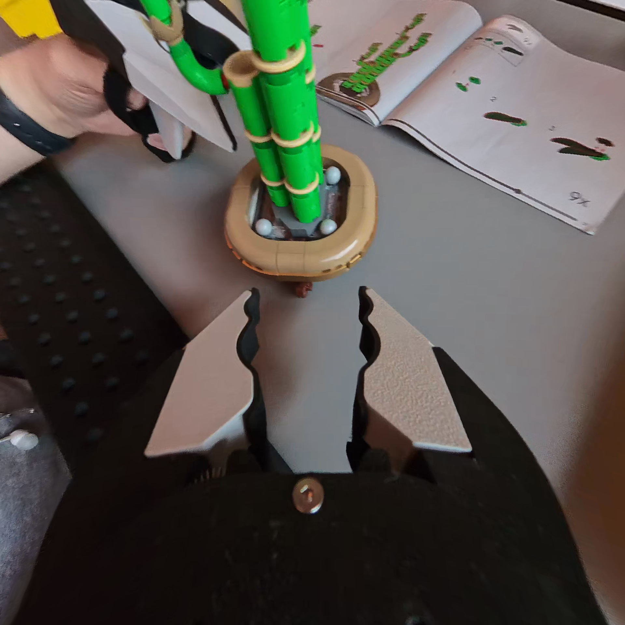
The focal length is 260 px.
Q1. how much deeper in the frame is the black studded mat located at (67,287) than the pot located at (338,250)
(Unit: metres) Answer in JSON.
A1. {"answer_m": 0.060}

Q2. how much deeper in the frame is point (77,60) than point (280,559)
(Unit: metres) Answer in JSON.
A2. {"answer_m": 0.124}

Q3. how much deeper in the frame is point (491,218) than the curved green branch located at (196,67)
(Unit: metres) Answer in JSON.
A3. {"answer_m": 0.100}

